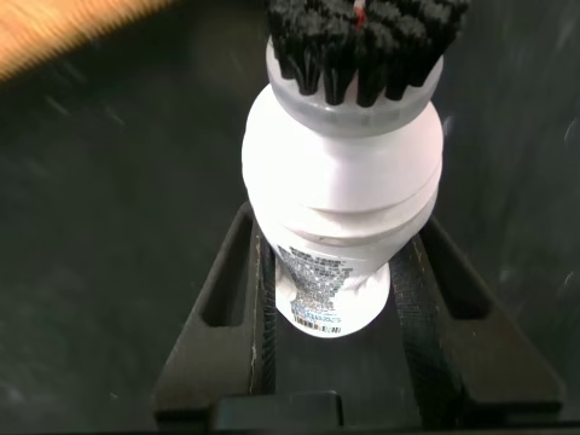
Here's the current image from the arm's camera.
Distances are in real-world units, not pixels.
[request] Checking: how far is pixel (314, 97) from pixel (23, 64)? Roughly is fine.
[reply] About 6in apart.
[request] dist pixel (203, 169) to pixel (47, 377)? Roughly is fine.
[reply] Roughly 5in.
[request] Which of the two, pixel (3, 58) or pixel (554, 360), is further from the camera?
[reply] Farther: pixel (554, 360)
